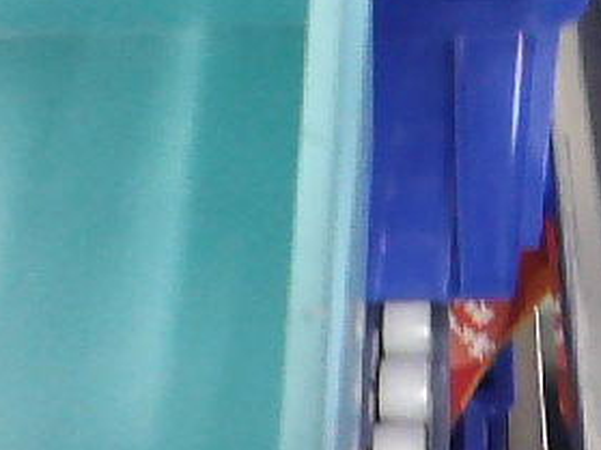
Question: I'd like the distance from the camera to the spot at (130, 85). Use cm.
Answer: 25.2 centimeters.

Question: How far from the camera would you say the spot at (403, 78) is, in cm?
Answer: 38.0 centimeters.

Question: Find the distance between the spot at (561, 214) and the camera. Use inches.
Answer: 19.6 inches.

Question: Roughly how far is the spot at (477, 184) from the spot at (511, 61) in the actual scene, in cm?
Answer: 6.4 centimeters.

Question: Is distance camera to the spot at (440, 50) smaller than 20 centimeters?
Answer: No.

